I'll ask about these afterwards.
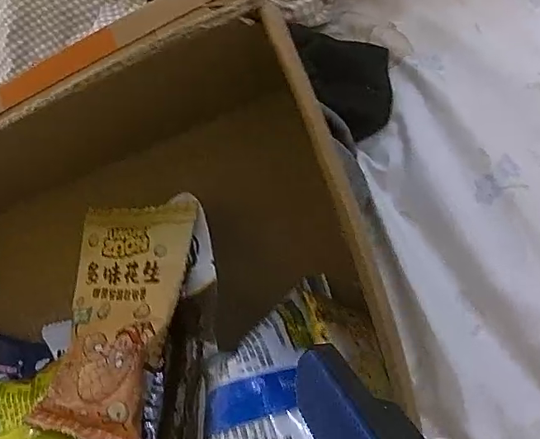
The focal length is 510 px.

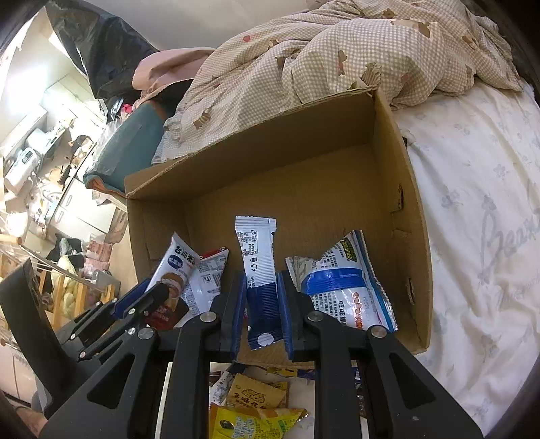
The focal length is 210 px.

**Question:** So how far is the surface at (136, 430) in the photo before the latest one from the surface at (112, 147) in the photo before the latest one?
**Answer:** 13.1cm.

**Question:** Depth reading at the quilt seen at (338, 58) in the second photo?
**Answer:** 24.3cm.

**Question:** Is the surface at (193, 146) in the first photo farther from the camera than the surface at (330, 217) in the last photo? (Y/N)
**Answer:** Y.

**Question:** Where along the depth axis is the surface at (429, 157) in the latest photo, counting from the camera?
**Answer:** 19.9cm.

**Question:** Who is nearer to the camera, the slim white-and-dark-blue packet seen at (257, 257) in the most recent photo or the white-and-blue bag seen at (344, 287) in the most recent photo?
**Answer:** The slim white-and-dark-blue packet.

